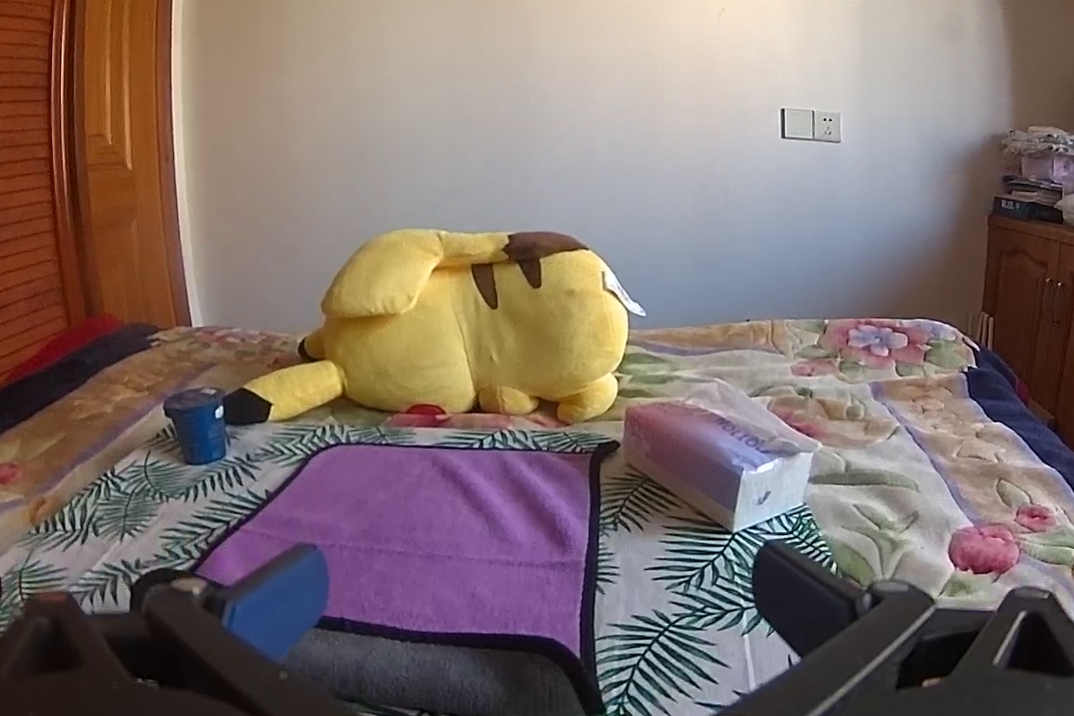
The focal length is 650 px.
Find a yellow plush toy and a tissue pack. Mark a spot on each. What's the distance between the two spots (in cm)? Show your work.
Yellow plush toy: at (503, 323), depth ≈ 72.8 cm
Tissue pack: at (721, 451), depth ≈ 46.5 cm
Offset in the image plane ≈ 21.5 cm
Depth offset = 72.8 - 46.5 = 26.3 cm
Distance = sqrt(offset in the image plane^2 + depth offset^2) = sqrt(21.5^2 + 26.3^2) = 34.0 cm
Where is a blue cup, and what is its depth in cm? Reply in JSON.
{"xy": [199, 417], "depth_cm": 56.1}
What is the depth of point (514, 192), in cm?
164.0
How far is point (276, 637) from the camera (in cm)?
9.8
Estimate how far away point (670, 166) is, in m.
1.565
